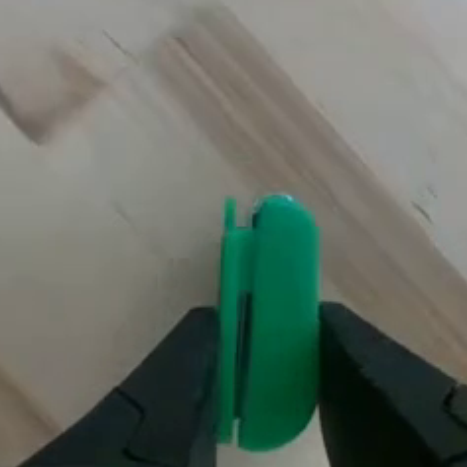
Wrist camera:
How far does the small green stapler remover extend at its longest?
around 4.0 centimetres
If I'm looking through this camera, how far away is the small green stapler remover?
10.1 centimetres, roughly.
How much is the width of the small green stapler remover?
Approximately 1.6 centimetres.
